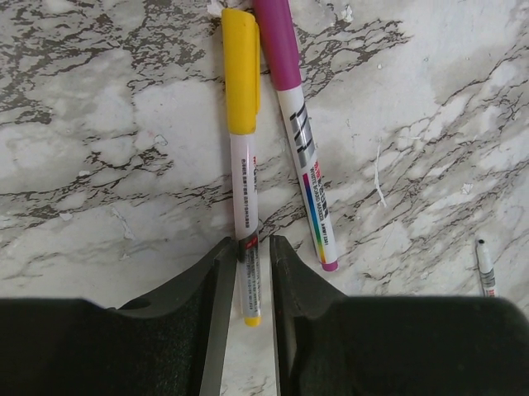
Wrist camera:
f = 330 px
1. How far are the pincers' tips from the pen @ (274, 20)?
About 91mm from the pen @ (274, 20).
